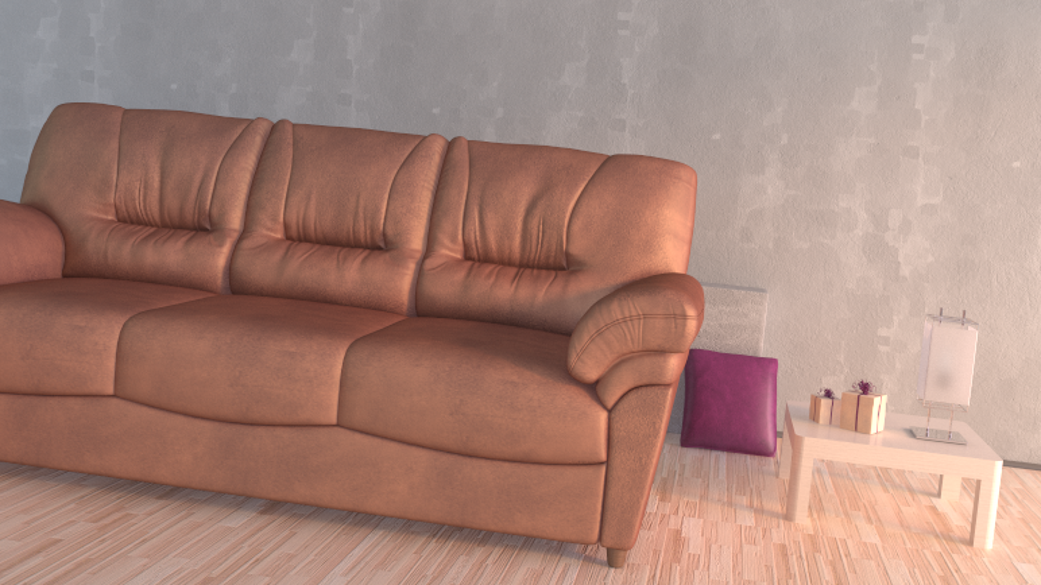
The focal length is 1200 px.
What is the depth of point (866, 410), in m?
3.37
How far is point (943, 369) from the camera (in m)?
3.34
